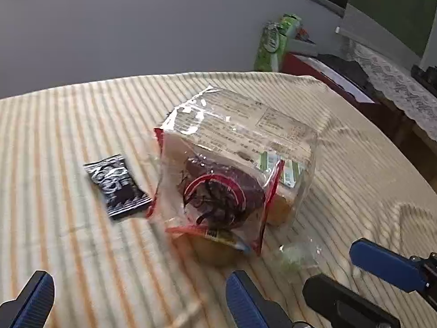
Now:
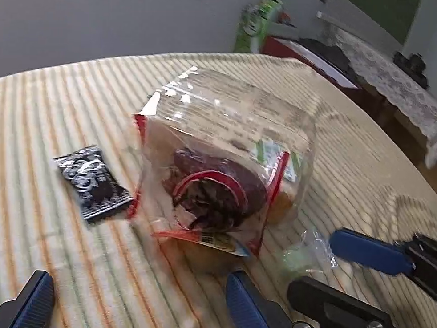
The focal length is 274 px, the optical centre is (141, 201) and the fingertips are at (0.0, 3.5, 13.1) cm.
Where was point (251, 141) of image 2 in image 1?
[256, 153]
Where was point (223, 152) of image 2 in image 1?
[229, 161]
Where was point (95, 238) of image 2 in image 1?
[117, 232]
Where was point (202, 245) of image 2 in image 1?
[207, 238]
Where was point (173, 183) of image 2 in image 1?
[184, 186]
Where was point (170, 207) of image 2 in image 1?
[182, 206]
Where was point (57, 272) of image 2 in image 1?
[83, 259]
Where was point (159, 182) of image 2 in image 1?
[173, 186]
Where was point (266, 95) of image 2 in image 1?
[273, 112]
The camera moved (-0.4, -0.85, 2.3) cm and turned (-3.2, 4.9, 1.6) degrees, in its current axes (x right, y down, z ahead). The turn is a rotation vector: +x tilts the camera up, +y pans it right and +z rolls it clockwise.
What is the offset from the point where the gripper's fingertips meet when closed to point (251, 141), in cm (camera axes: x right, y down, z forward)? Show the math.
Match in image 1: (256, 153)
Lens distortion: large, but it has little effect on this depth
Corrected for the turn = (256, 153) rotated by (3.2, -4.9, -1.6) degrees = (229, 136)
Disparity in x = 229 - 251 = -22 px
Pixels from centre = 229 - 141 = 88 px
Depth = (focal length * move right - pixels from centre * move ahead) / disparity = (274 * (-0.4) - 88 * 2.3) / (-22) = (-109.6 - 202.4) / (-22) = -312 / (-22) = 14.2 cm
Right of the camera: about 6.2 cm
Down from the camera: about -3.3 cm
Offset = (right, down, depth) - fingertips = (6.2, -3.3, 14.2) - (0.0, 3.5, 13.1) = (6.2, -6.8, 1.1) cm
Between the fingers? no
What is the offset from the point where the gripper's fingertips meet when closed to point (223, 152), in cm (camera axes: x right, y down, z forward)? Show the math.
Match in image 1: (229, 161)
Lens distortion: small
Corrected for the turn = (229, 161) rotated by (3.2, -4.9, -1.6) degrees = (203, 144)
Disparity in x = 203 - 223 = -20 px
Pixels from centre = 203 - 141 = 62 px
Depth = (focal length * move right - pixels from centre * move ahead) / disparity = (274 * (-0.4) - 62 * 2.3) / (-20) = (-109.6 - 142.6) / (-20) = -252.2 / (-20) = 12.6 cm
Right of the camera: about 4.0 cm
Down from the camera: about -2.4 cm
Offset = (right, down, depth) - fingertips = (4.0, -2.4, 12.6) - (0.0, 3.5, 13.1) = (4.0, -5.9, -0.5) cm
Between the fingers? no
